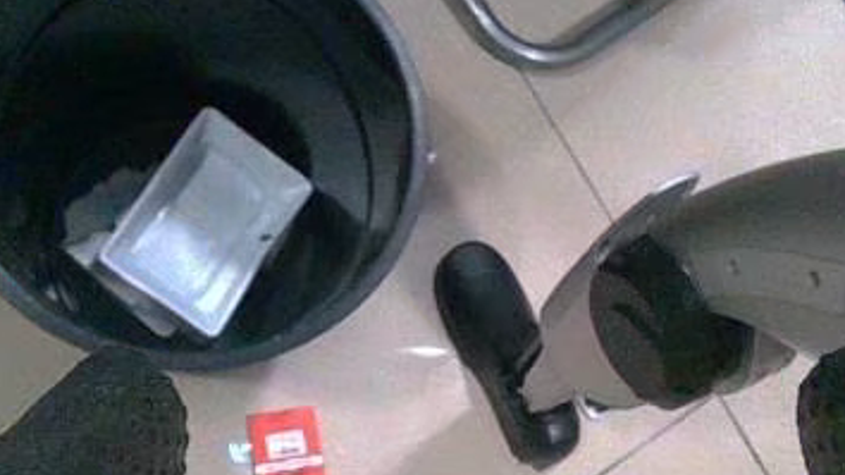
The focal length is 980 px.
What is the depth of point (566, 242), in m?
0.78
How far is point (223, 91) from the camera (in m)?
0.68
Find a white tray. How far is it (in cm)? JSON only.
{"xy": [201, 220], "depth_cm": 68.5}
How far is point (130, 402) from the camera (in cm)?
8.8
